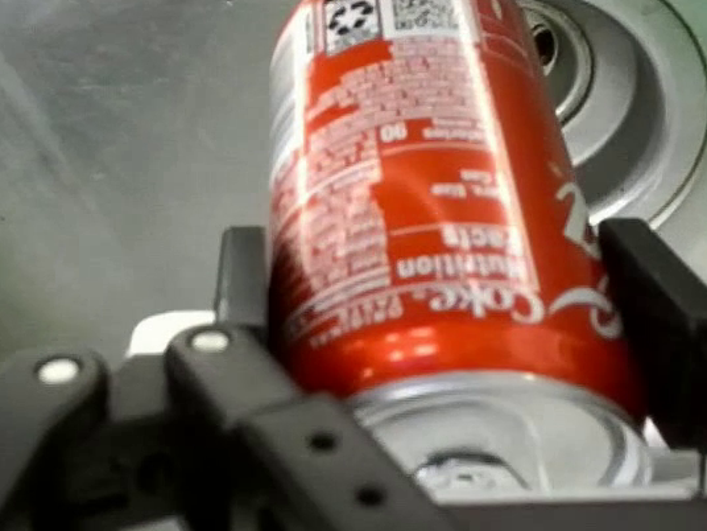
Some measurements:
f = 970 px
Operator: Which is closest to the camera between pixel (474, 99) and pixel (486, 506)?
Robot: pixel (486, 506)
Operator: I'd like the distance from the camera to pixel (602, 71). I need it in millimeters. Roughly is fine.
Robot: 281
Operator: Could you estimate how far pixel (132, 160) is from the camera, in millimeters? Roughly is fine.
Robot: 290
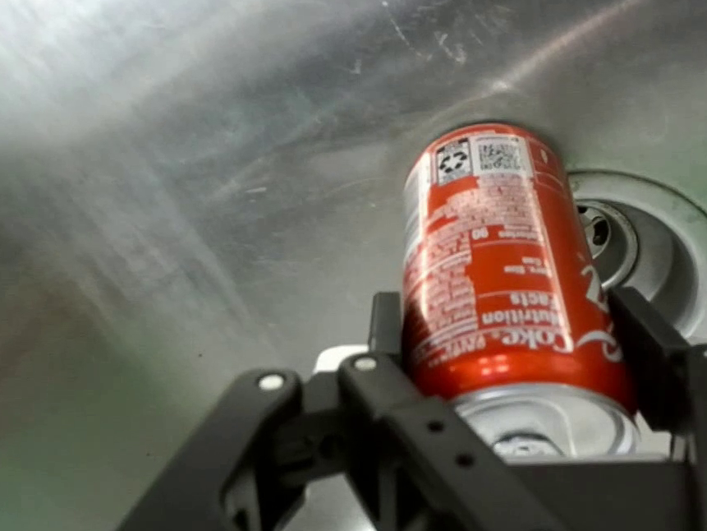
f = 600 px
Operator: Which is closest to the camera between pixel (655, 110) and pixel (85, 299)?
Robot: pixel (655, 110)
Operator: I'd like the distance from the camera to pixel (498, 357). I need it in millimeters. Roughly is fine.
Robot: 127
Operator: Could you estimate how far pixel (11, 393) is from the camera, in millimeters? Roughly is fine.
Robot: 195
